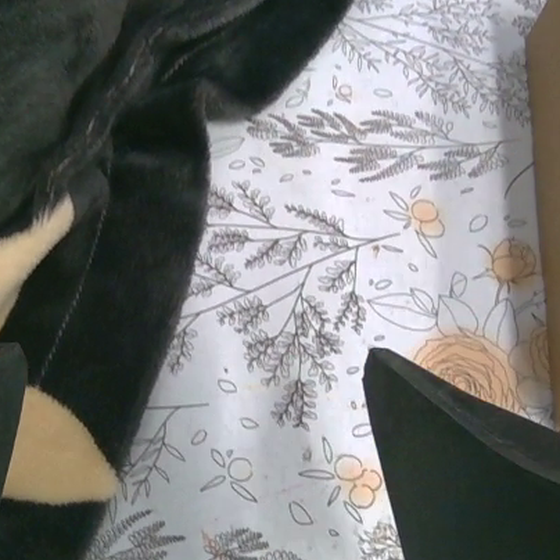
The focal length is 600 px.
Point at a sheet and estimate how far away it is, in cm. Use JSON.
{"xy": [369, 251], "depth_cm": 23.4}
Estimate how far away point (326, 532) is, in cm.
19.4
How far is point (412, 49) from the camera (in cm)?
27.4
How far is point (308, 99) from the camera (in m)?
0.265
